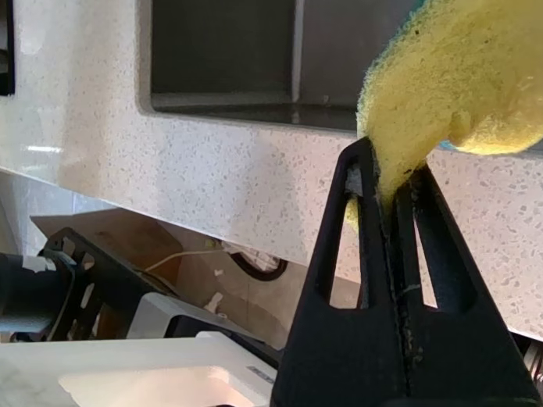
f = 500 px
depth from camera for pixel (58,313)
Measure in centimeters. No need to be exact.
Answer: 62 centimeters.
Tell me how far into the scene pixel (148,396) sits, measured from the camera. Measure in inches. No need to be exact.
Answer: 15 inches.
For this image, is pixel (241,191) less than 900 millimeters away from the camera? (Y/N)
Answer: Y.
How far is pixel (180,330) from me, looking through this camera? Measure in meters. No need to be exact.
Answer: 0.53 meters.
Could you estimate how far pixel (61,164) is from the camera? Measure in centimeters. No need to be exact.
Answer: 63 centimeters.
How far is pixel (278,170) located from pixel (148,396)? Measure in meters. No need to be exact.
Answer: 0.20 meters.
